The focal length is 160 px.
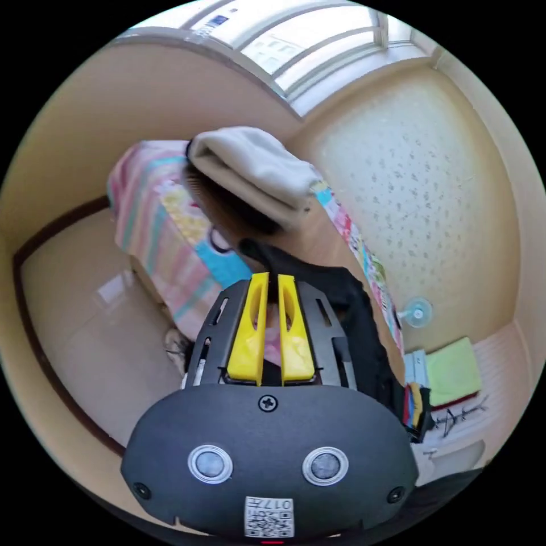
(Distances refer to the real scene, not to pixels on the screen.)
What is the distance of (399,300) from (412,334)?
677 millimetres

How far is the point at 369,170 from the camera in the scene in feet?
3.670

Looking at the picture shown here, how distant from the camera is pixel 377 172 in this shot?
1.094m

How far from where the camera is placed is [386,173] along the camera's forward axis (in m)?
1.064

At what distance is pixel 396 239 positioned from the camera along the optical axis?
51.38 inches

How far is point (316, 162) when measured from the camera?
4.147 ft

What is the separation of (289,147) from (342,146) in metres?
0.511

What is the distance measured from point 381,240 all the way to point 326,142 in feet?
3.564

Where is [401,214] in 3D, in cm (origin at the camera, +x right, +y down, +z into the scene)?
(118.3, -60.2, 117.7)

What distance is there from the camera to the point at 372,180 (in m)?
1.149

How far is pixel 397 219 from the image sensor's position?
1216 mm

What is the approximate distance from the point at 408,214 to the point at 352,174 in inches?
25.77

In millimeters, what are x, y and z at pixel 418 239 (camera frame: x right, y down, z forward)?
(1414, -389, 1196)

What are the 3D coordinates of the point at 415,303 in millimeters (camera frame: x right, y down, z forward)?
(1474, 273, 1309)

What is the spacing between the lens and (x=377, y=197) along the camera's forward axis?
1.208m

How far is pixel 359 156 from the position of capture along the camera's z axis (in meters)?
1.093

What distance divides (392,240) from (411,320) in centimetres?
88.1
